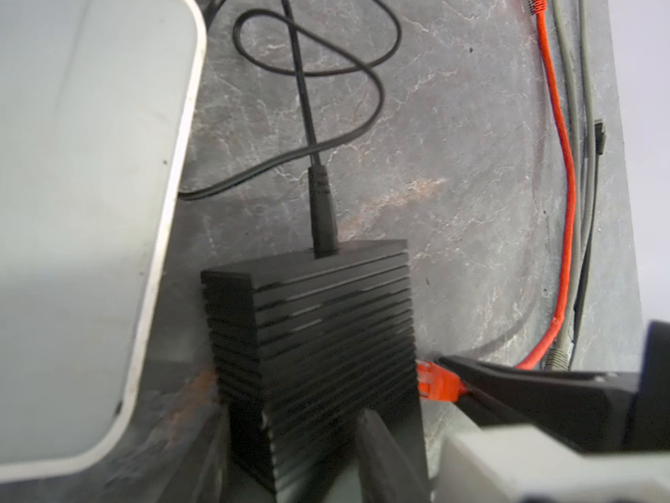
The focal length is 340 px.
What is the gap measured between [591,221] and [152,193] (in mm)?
412

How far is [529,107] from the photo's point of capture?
0.298 metres

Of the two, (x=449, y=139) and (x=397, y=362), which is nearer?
(x=397, y=362)

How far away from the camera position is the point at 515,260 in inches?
10.34

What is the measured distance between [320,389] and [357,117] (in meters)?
0.110

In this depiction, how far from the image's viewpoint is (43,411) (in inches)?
2.26

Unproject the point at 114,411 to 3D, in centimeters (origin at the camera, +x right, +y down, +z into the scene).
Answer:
(-4.6, 3.1, 6.6)

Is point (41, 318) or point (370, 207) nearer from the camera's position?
point (41, 318)

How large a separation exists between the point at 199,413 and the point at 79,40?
0.095 meters

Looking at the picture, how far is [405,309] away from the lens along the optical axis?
0.407 ft

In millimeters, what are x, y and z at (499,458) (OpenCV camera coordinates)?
(32, 39, 76)

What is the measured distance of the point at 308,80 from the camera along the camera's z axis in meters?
0.134

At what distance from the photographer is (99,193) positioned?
0.064 m

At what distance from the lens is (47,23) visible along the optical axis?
0.191ft

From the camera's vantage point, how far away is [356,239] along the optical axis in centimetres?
15.0

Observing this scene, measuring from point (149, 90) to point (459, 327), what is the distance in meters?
0.189
